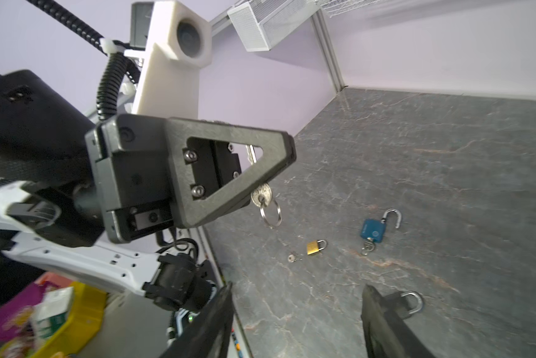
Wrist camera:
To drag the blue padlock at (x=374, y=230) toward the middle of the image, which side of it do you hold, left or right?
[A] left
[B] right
[A]
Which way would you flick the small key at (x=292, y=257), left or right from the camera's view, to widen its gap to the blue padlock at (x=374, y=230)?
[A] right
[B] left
[B]
